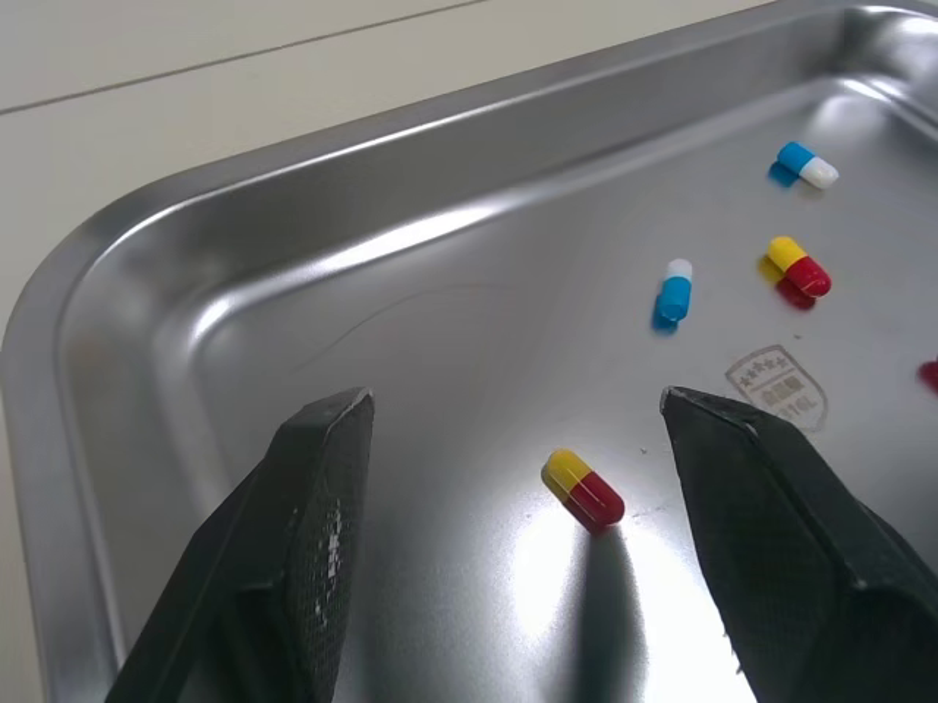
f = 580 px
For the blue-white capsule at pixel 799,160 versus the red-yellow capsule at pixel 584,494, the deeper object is the blue-white capsule.
